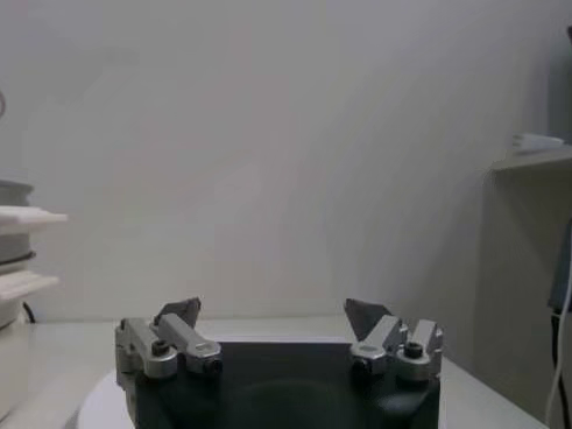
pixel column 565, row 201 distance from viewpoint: 81.9 centimetres
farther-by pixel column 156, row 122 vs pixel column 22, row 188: 32.3 centimetres
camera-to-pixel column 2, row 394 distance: 32.1 centimetres
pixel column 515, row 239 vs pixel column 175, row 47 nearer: Pixel column 175, row 47
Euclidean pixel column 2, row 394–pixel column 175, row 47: 57.3 centimetres
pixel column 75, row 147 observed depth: 63.7 centimetres
